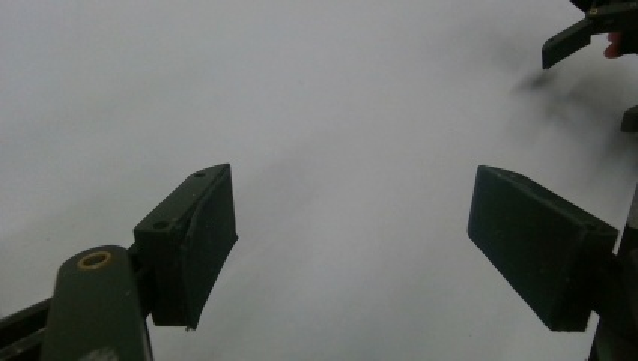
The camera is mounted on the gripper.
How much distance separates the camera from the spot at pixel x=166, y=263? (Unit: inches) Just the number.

2.6

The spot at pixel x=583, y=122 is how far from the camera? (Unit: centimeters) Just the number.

30.1

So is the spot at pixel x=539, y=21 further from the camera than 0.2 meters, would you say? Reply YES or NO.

YES.

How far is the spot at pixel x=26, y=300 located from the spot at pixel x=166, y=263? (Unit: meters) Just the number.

0.114

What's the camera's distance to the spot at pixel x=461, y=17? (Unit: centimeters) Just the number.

31.6

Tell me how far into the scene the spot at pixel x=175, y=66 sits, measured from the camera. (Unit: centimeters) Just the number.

19.9

